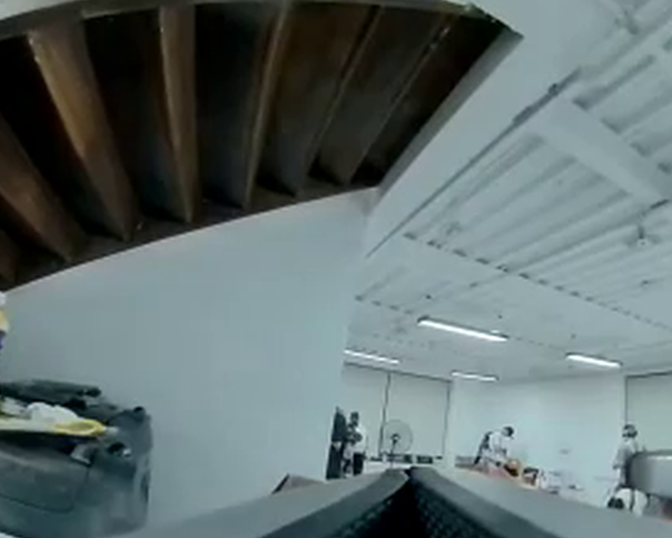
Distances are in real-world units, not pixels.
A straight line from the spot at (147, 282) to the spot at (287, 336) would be 27.8 inches long.
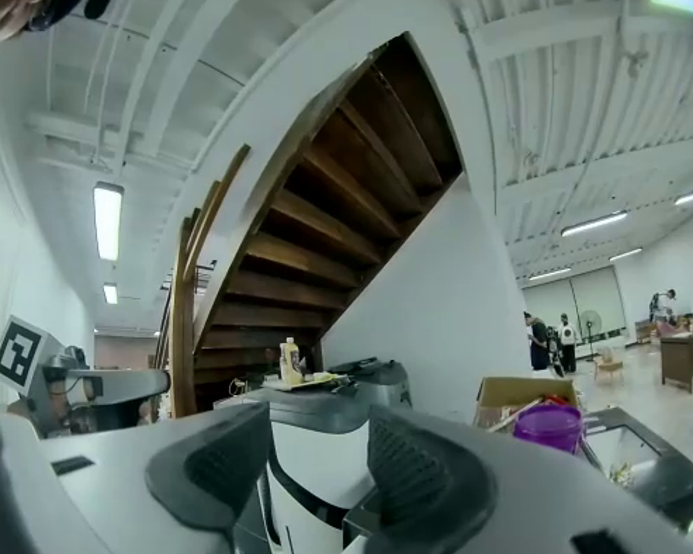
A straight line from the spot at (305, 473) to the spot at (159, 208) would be 92.7 inches long.
